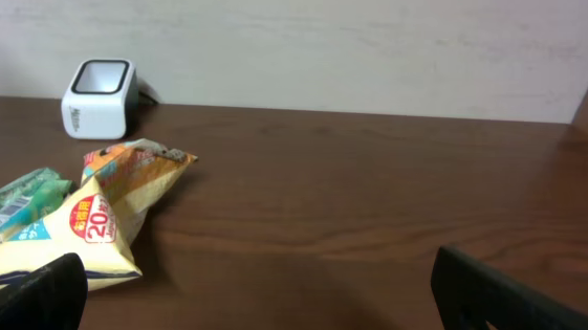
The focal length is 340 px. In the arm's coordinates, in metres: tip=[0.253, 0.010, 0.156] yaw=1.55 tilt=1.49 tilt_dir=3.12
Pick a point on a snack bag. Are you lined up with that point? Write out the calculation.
Snack bag: at (78, 229)
Going straight down, the gripper lands: below the image
Gap right in the image: about -0.117 m
Gap up in the image: about 0.109 m
Image right, in the arm's axes = (cos(yaw), sin(yaw)) = (cos(1.55), sin(1.55)) = (0.021, 1.000)
Image up, in the arm's axes = (-sin(yaw), cos(yaw)) = (-1.000, 0.021)
Move = gap right * image right + gap up * image up = -0.117 * (0.021, 1.000) + 0.109 * (-1.000, 0.021) = (-0.111, -0.115) m
New position = tip + move = (0.253, 0.010) + (-0.111, -0.115) = (0.142, -0.105) m
Length of the move = sqrt((-0.111)^2 + (-0.115)^2) = 0.160 m
Lined up (within 0.02 m)? 0.160 >= 0.02, so no
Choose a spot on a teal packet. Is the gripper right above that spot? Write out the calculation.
Teal packet: at (28, 209)
Going straight down, the gripper lands: below the image
Gap right in the image: about -0.190 m
Gap up in the image: about 0.162 m
Image right, in the arm's axes = (cos(yaw), sin(yaw)) = (cos(1.55), sin(1.55)) = (0.021, 1.000)
Image up, in the arm's axes = (-sin(yaw), cos(yaw)) = (-1.000, 0.021)
Move = gap right * image right + gap up * image up = -0.190 * (0.021, 1.000) + 0.162 * (-1.000, 0.021) = (-0.166, -0.187) m
New position = tip + move = (0.253, 0.010) + (-0.166, -0.187) = (0.087, -0.177) m
Length of the move = sqrt((-0.166)^2 + (-0.187)^2) = 0.250 m
Lined up (within 0.02 m)? 0.250 >= 0.02, so no
